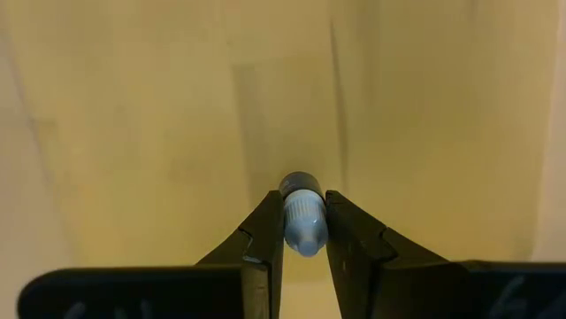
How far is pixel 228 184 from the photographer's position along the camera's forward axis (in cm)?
13.6

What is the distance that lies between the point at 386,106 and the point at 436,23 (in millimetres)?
37

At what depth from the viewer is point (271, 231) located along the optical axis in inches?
2.86

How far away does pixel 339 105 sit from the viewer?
124 mm

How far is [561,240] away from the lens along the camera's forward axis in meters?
0.132

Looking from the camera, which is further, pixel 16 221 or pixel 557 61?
pixel 16 221

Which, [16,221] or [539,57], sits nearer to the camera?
[539,57]

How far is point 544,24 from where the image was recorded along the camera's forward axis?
0.112 meters

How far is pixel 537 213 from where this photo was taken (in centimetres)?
13.0

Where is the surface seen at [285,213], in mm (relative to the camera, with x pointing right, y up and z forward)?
(1, -18, 96)

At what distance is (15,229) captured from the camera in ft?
0.489

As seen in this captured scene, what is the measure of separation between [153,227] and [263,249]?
10.1cm

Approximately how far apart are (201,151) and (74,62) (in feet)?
0.223

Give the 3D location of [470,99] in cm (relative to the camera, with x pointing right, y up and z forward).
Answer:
(7.9, 2.5, 12.0)

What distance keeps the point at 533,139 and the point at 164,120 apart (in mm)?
162

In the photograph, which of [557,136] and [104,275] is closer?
[104,275]

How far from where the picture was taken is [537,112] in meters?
0.120

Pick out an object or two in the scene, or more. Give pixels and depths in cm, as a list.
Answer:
- small bottle [302,213]: 9.2 cm
